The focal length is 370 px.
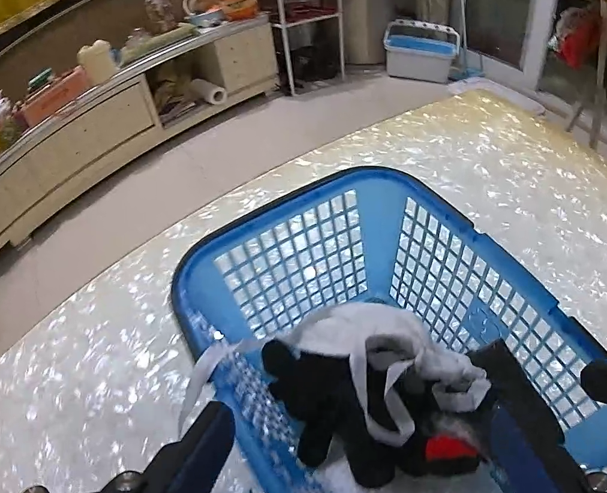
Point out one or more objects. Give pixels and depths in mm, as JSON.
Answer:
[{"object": "pearly table", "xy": [86, 382], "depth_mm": 335}, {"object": "blue plastic basket", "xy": [511, 285], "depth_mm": 192}, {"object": "black plush toy", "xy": [349, 419], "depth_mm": 206}]

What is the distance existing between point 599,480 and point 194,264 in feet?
0.76

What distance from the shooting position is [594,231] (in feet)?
1.19

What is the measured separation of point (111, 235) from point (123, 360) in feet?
3.33

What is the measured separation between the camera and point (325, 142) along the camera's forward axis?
137.0 centimetres

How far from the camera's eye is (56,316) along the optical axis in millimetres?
406

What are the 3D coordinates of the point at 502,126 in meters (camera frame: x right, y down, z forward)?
(0.325, -0.217, 0.538)

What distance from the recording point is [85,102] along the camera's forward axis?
3.856ft

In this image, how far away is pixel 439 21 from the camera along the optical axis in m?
1.64

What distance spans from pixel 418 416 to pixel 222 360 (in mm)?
117

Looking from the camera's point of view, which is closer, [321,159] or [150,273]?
[150,273]

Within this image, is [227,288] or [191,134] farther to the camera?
[191,134]

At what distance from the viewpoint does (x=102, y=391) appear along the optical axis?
0.33m

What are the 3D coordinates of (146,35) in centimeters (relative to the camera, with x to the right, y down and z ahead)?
(-68.1, -89.7, 125.7)

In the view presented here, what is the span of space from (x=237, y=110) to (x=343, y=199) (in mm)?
1562

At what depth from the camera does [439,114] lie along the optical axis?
57.2cm

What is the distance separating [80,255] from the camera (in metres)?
1.18

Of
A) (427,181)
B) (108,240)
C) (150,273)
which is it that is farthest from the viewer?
(108,240)
